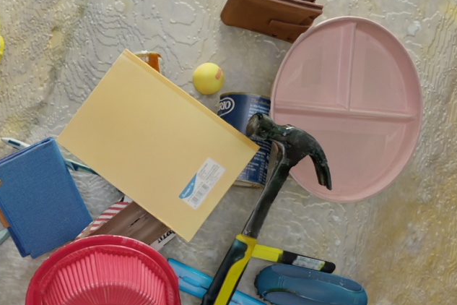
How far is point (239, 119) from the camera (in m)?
0.80
